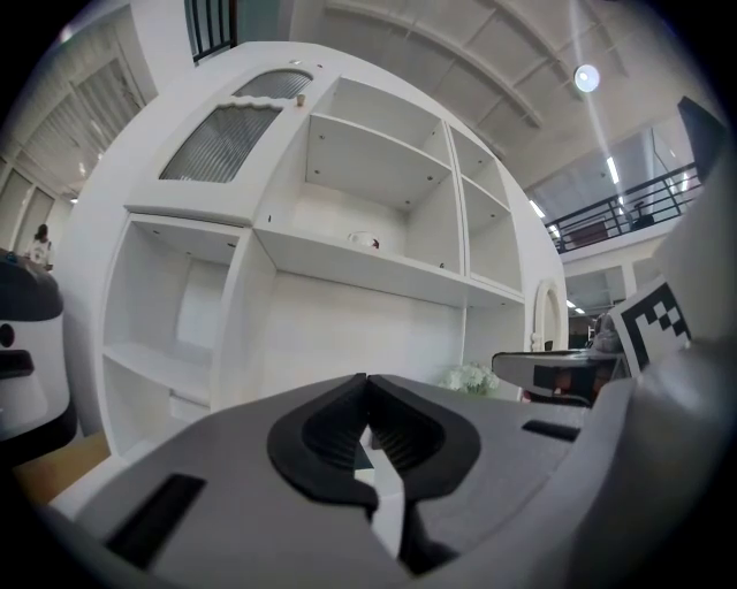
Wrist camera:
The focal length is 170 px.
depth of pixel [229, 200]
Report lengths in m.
0.201 meters

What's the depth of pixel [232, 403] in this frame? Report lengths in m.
0.214 meters

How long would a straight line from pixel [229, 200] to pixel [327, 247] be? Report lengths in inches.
6.7 inches

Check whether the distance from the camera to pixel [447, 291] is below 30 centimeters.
nope

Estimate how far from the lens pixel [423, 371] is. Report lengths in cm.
55.3 centimeters

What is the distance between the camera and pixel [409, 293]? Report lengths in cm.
52.2 centimeters

